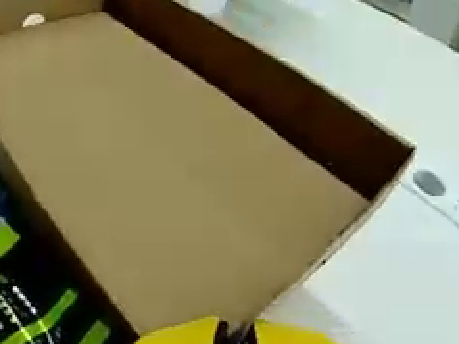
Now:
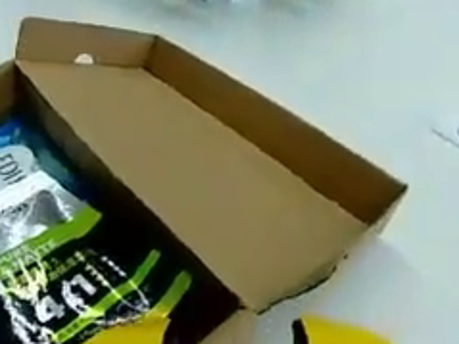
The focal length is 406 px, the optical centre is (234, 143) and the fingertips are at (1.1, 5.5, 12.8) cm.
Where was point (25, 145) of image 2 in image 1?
out of view
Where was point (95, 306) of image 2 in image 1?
out of view
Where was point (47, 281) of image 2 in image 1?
out of view
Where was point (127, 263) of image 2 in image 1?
[40, 300]
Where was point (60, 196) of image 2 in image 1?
out of view
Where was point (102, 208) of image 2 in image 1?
[20, 230]
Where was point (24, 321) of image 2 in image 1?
out of view
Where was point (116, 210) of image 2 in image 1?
[34, 235]
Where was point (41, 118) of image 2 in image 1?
out of view
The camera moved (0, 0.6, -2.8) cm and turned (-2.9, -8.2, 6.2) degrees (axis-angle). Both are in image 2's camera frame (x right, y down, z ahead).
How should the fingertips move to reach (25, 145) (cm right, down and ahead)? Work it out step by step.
In image 1: out of view, so can't triangulate
Estimated depth ≈ 31.2 cm
Right of the camera ≈ -17.7 cm
Down from the camera ≈ 0.1 cm
Offset = (right, down, depth) - fingertips = (-17.7, 0.1, 31.2) - (1.1, 5.5, 12.8) = (-18.8, -5.4, 18.4) cm
Between the fingers? no
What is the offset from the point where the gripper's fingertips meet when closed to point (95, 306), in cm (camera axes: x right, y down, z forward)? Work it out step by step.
In image 1: out of view, so can't triangulate
Estimated depth ≈ 17.4 cm
Right of the camera ≈ -6.6 cm
Down from the camera ≈ 7.8 cm
Offset = (right, down, depth) - fingertips = (-6.6, 7.8, 17.4) - (1.1, 5.5, 12.8) = (-7.7, 2.3, 4.6) cm
Between the fingers? no
